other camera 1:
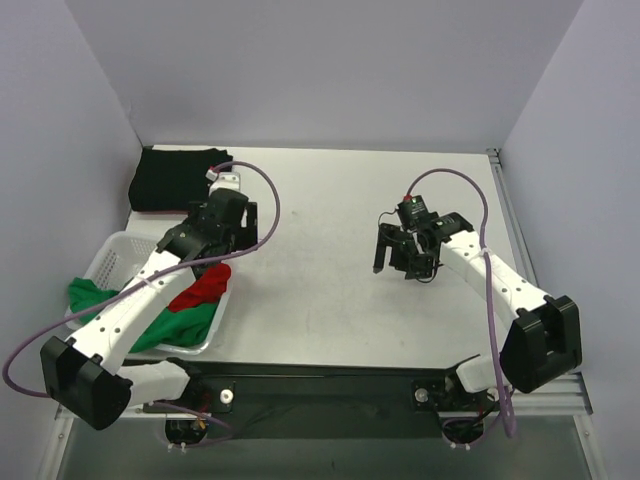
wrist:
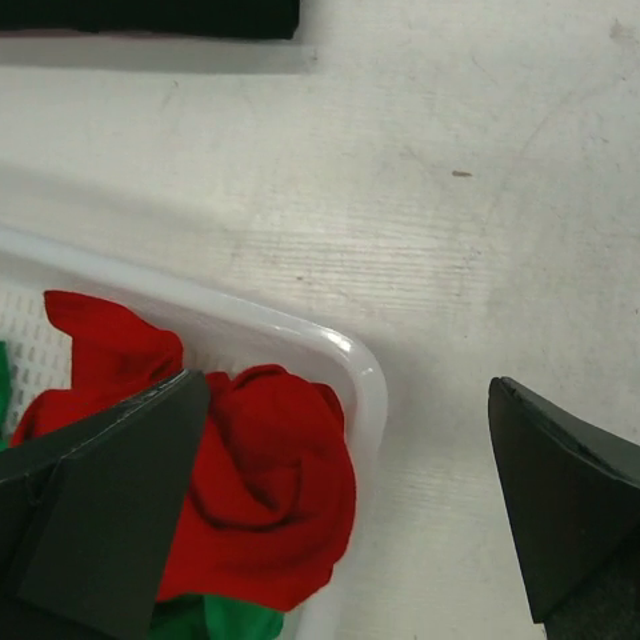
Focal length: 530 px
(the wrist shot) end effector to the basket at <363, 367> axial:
2.3 inches
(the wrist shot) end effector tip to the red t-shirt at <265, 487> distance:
3.3 inches
